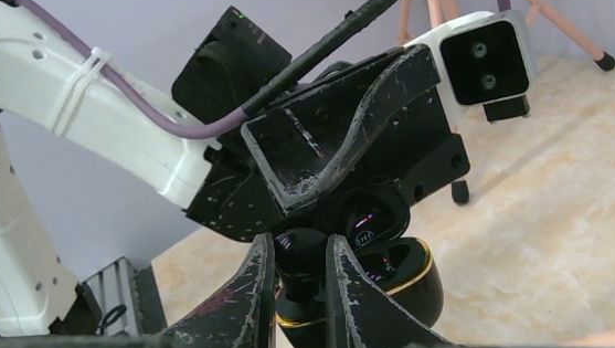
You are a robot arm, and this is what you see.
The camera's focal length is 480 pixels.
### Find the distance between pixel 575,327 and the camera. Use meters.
0.375 meters.

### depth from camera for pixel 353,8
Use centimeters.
84.6 centimeters.

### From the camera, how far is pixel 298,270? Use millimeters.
142 millimeters.

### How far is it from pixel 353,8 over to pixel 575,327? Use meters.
0.643 meters.

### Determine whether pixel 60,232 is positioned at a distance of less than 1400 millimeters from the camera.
Yes.

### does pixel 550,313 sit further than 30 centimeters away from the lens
Yes.

